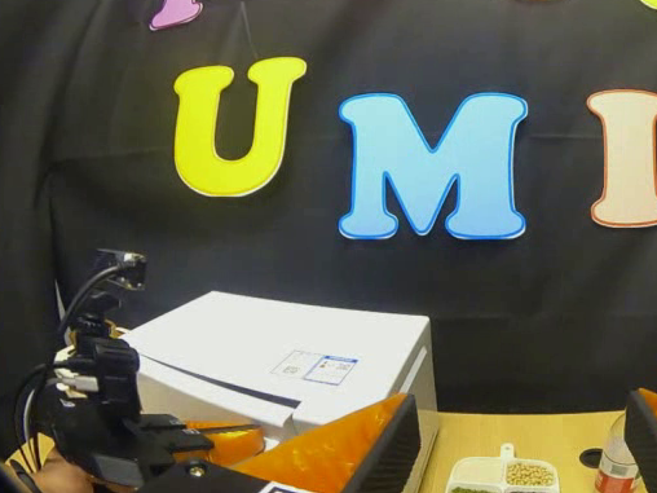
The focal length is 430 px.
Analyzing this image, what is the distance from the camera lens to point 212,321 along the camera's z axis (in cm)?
58.9

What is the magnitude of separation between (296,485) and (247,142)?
78.5 cm

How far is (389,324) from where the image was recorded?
0.544m

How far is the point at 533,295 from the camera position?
0.648 m

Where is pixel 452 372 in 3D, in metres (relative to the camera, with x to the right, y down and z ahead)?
(0.215, 0.269, 0.725)

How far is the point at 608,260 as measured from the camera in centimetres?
58.6

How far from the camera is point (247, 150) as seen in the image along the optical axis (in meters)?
0.809

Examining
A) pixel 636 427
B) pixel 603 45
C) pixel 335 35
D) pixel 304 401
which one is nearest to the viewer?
pixel 636 427

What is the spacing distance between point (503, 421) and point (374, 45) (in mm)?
783

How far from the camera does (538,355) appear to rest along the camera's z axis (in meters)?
0.658

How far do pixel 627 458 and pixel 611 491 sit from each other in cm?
7.6

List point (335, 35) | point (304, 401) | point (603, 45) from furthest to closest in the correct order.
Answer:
point (335, 35), point (603, 45), point (304, 401)

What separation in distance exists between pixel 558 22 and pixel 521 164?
32.3 centimetres

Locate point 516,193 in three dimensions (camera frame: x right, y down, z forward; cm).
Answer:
(31.2, -10.2, 63.6)

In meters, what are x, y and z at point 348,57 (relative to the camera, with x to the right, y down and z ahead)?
(0.006, -0.392, 0.714)

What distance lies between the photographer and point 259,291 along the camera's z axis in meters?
0.844

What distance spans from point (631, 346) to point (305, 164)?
71.9 centimetres

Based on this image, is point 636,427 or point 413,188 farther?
point 413,188

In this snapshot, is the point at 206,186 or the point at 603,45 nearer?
the point at 603,45

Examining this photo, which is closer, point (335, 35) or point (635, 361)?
point (635, 361)

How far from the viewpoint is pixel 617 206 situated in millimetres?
567

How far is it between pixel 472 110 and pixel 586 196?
26.2cm

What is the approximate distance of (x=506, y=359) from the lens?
683 mm
